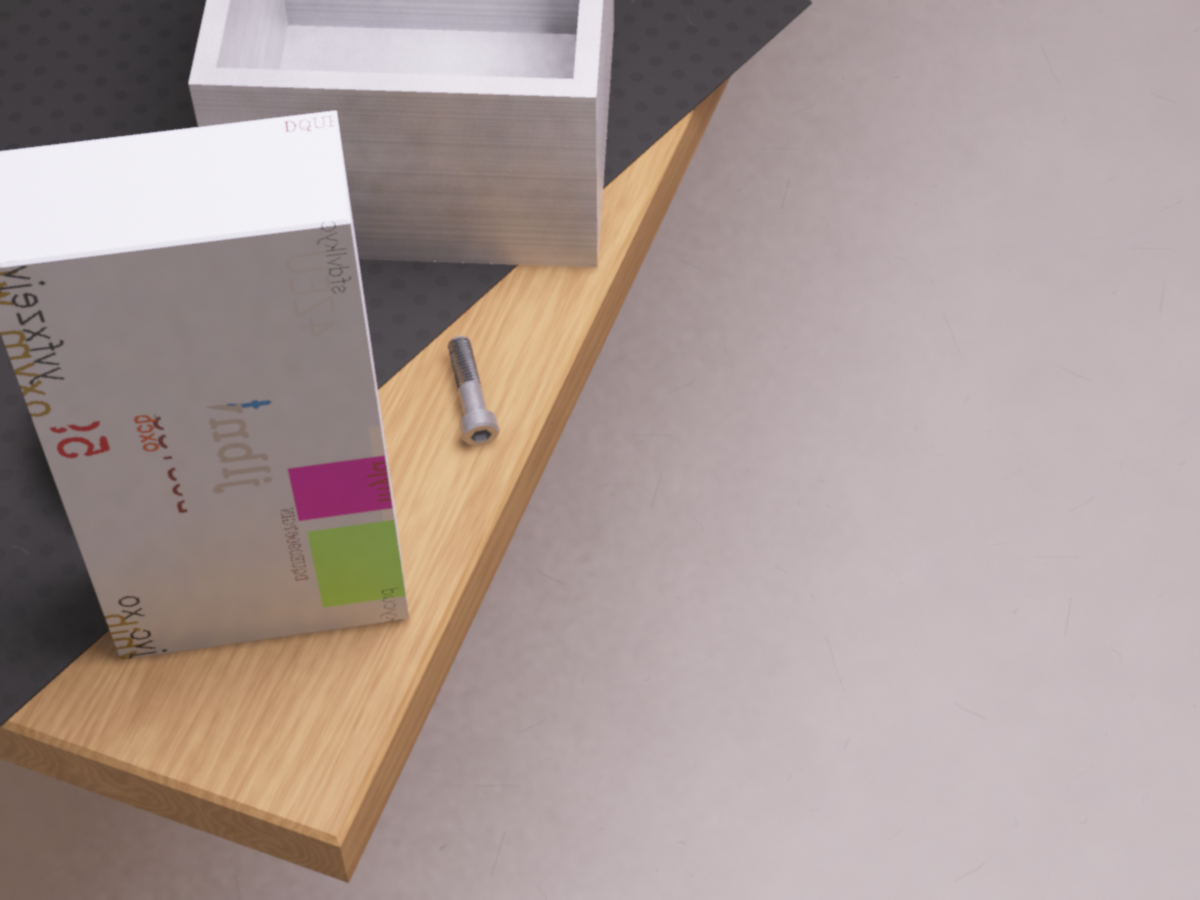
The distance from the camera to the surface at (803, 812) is 131.3 centimetres.
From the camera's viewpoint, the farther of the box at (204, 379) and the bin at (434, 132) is the bin.
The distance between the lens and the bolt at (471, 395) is 71.0 centimetres.
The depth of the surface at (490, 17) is 80.7 centimetres.
